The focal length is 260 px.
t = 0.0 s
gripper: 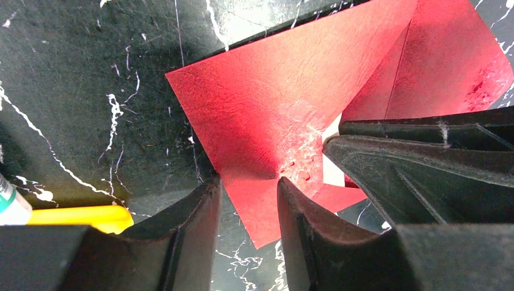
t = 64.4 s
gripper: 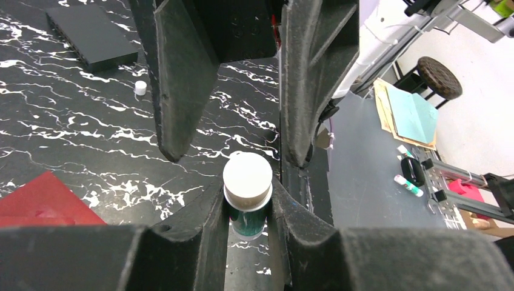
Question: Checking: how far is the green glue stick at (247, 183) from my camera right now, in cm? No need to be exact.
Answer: I'd say 9 cm.

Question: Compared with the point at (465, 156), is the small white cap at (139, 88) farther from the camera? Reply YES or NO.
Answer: NO

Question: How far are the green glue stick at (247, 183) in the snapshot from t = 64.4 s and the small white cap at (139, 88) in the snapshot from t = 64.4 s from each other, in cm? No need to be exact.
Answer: 49 cm or so.

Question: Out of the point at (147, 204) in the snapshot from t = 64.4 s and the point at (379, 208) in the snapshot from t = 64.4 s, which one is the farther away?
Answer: The point at (379, 208) in the snapshot from t = 64.4 s, I'd say.

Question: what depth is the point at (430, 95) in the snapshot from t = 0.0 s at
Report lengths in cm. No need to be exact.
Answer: The camera is 16 cm from the point at (430, 95) in the snapshot from t = 0.0 s.

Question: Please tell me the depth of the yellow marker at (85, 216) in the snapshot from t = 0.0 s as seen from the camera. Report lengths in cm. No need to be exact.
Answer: Estimated at 12 cm.

